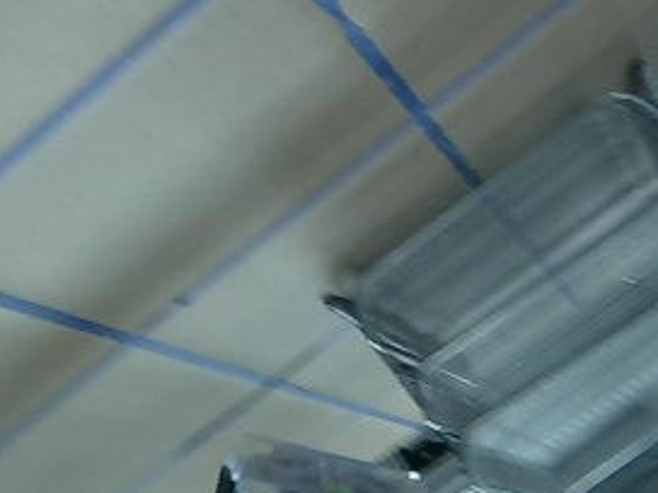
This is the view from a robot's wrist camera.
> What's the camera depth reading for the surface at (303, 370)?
around 97.3 centimetres
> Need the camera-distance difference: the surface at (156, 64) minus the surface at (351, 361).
around -50.0 centimetres
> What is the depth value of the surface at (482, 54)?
around 69.6 centimetres
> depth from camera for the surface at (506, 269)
around 94.4 centimetres
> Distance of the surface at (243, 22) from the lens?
around 53.6 centimetres
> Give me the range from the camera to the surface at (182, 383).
around 84.5 centimetres
